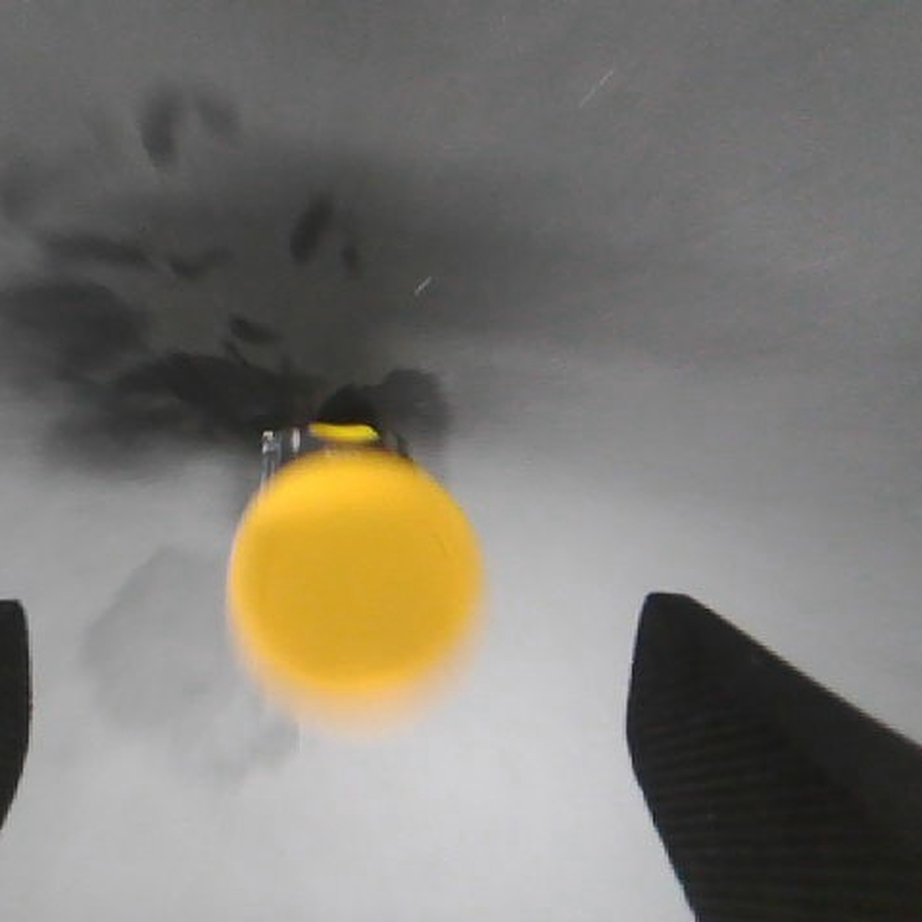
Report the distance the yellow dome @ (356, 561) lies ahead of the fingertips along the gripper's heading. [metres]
0.013 metres
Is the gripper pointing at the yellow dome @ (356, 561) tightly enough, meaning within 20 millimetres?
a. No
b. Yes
b
